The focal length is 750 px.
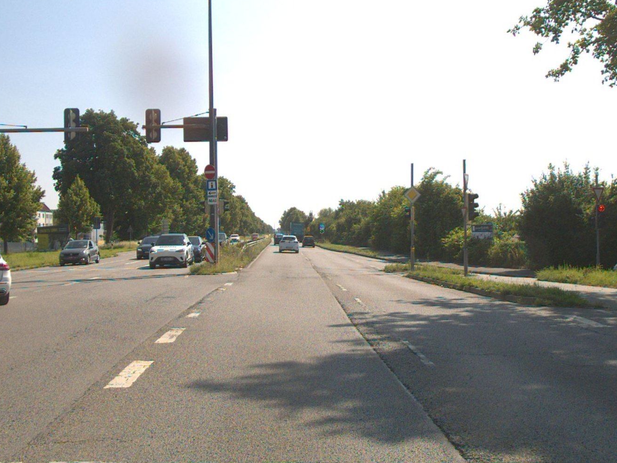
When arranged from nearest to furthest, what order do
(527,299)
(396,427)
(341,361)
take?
(396,427)
(341,361)
(527,299)

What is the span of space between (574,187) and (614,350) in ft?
114

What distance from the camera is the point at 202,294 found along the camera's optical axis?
18504 millimetres

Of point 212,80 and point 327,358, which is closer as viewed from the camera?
point 327,358

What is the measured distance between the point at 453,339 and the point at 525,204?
35.1m

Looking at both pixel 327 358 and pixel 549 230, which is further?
pixel 549 230

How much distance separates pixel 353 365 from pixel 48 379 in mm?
3351

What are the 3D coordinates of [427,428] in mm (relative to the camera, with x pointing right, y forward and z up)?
(938, 5950, -1474)

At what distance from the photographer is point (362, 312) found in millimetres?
14619

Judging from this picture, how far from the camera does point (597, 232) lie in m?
39.3

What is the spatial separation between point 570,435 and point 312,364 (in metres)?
3.60

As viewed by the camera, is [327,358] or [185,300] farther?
[185,300]

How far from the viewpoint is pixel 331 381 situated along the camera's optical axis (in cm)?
774

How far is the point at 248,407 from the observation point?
6646 mm

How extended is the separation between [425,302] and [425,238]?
142 feet

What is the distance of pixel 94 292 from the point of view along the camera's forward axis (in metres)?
20.6

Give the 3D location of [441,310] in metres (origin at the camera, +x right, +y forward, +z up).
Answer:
(2.57, 14.66, -1.46)

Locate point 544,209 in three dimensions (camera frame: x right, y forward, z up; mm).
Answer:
(13300, 42862, 1175)

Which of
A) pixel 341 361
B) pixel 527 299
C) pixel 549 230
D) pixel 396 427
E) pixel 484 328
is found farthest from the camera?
pixel 549 230

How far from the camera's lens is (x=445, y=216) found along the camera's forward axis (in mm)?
57892

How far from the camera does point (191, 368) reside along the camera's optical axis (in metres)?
8.38

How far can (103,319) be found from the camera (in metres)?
13.4

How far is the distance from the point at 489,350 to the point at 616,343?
6.09 ft
